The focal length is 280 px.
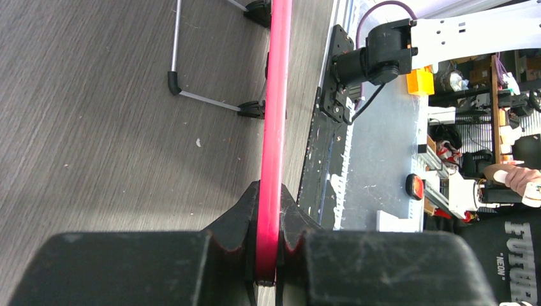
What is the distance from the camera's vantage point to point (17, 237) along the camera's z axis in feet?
0.689

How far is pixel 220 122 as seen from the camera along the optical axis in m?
0.350

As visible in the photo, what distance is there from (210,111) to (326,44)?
1.028 ft

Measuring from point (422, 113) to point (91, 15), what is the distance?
95.3 centimetres

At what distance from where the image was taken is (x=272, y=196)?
0.080 meters

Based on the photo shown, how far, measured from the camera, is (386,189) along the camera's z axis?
67.5cm

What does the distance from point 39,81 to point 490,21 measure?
533 millimetres

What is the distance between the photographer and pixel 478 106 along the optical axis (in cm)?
327.1

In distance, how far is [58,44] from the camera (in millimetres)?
237

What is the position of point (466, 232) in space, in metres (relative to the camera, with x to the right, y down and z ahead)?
(0.752, 0.297, 1.044)

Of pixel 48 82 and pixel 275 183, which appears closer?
pixel 275 183

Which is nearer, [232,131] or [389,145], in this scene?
[232,131]

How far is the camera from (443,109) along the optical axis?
3317mm

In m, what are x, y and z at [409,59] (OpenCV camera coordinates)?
(0.214, -0.146, 0.420)

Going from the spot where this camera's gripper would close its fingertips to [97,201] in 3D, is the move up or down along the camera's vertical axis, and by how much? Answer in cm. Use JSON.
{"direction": "down", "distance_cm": 2.5}

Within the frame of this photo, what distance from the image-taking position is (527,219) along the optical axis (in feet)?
3.112

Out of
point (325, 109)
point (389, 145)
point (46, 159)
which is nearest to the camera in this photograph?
point (46, 159)

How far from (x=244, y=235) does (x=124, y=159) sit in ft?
0.764

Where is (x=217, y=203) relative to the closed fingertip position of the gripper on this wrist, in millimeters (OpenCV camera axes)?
(-62, 41, 188)

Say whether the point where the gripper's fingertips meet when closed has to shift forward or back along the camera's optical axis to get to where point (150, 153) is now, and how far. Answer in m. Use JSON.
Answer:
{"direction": "forward", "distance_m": 0.136}

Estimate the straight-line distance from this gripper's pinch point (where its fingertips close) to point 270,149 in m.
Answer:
0.071

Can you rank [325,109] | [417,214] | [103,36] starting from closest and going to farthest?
[103,36] < [325,109] < [417,214]

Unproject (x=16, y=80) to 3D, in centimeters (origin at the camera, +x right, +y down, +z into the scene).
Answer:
(-20.1, -5.9, 21.6)

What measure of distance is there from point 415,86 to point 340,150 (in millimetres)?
466

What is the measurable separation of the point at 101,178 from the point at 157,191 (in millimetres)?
54

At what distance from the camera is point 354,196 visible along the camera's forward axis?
0.566 meters

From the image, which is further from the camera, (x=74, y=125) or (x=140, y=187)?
(x=140, y=187)
